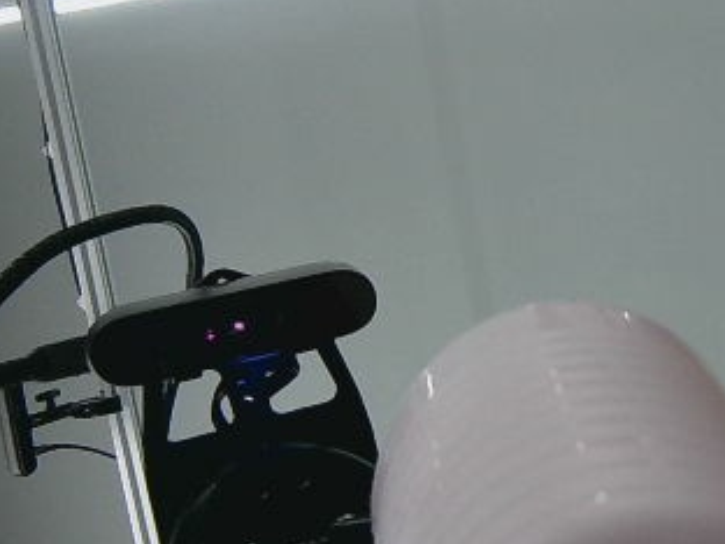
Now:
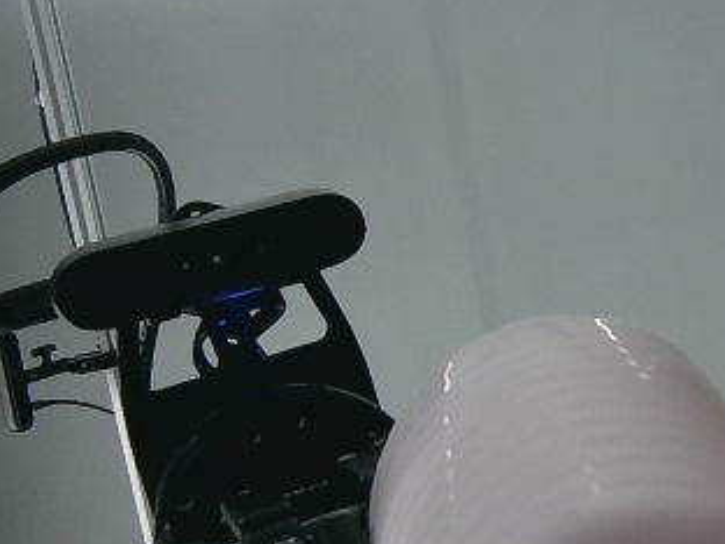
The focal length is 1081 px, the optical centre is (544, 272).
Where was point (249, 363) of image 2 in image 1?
moved
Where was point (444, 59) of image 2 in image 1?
[445, 108]
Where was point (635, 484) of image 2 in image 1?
moved
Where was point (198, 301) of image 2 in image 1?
moved
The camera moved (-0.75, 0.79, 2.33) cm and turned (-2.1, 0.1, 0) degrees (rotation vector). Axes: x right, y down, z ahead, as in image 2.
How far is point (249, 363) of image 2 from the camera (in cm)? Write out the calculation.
Same point in image 1: it moved, so can't triangulate
Depth ≈ 30.6 cm
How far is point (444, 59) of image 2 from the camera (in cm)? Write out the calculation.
Same point in image 1: (445, 108)
Lens distortion: small
Corrected for the turn = (445, 108) rotated by (2.1, -0.1, 0) degrees = (442, 67)
Disparity in y = 67 - 59 = 8 px, too small to triangulate
Depth ≈ 177.3 cm
